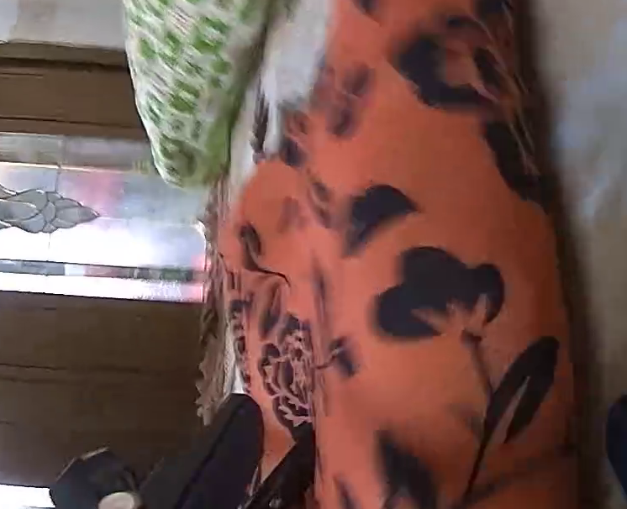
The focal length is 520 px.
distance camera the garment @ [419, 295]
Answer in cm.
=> 11.7cm
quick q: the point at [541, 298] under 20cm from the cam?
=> Yep
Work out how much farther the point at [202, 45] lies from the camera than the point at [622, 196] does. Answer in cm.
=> 41.3cm
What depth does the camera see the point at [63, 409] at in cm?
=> 99.0cm
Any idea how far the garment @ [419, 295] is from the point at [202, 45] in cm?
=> 49.4cm
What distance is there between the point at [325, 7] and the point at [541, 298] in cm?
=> 35.3cm
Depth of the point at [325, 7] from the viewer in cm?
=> 38.9cm
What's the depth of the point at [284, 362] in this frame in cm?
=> 24.5cm
